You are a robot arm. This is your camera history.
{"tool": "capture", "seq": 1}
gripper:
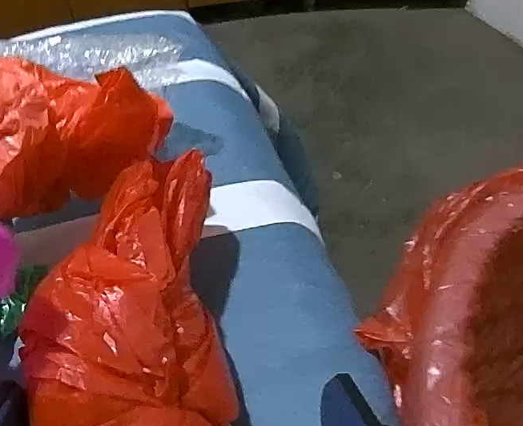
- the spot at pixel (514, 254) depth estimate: 0.213 metres
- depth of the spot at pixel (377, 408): 0.145 metres
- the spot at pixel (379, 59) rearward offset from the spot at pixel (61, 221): 1.257 metres
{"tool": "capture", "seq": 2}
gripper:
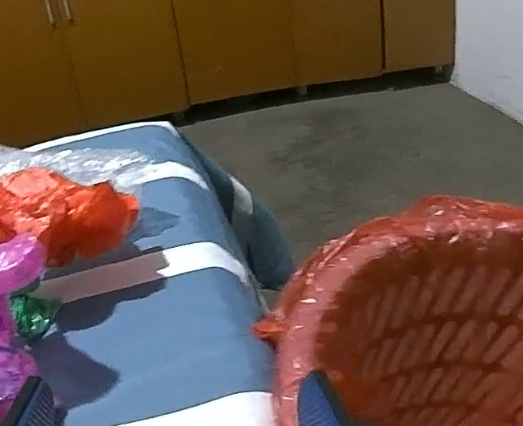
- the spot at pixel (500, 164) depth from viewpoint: 1.450 metres
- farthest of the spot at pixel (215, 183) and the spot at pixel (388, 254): the spot at pixel (215, 183)
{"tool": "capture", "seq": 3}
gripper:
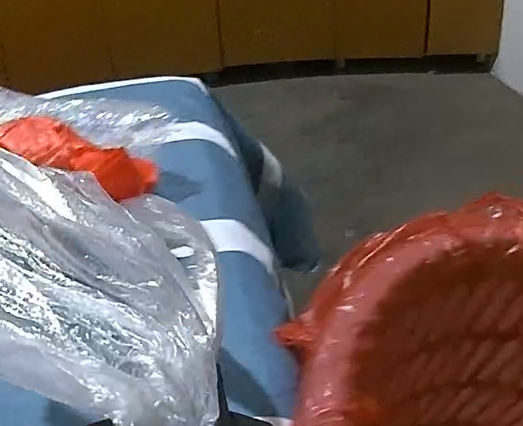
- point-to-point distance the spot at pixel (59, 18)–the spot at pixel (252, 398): 1.617 metres
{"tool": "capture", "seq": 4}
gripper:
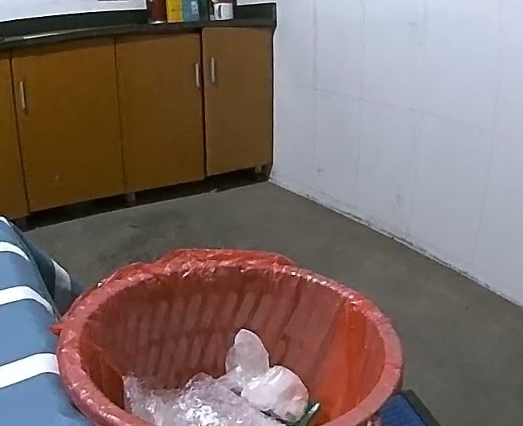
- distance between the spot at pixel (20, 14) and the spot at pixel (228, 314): 2.136 metres
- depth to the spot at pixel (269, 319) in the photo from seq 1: 0.167 metres
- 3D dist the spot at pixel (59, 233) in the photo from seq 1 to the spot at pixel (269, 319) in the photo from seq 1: 0.098 metres
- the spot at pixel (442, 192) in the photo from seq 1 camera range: 1.016 metres
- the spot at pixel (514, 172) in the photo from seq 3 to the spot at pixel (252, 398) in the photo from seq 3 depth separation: 1.119 metres
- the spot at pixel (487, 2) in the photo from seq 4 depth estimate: 1.324 metres
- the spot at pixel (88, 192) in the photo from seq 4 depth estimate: 1.950 metres
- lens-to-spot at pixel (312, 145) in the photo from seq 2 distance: 1.607 metres
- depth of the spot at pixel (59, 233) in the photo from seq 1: 0.198 metres
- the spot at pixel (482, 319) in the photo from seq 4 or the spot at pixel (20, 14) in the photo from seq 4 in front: the spot at pixel (482, 319) in the photo from seq 4
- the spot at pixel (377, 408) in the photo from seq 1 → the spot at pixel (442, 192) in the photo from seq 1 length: 0.947 metres
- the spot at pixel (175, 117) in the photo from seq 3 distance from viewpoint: 0.400 metres
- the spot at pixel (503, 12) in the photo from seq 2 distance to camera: 1.611 metres
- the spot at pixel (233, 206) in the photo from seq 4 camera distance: 2.135 metres
